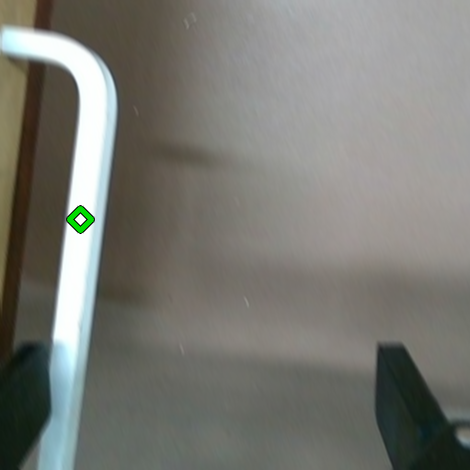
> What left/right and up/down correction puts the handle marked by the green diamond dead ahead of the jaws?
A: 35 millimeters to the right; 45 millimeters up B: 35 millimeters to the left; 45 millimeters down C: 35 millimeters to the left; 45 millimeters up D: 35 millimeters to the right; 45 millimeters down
C: 35 millimeters to the left; 45 millimeters up
